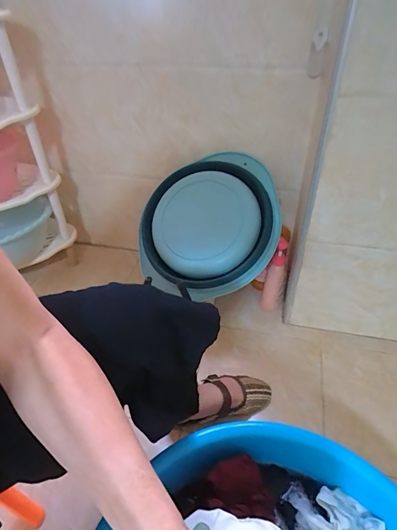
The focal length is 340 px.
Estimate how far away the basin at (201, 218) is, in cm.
88.2
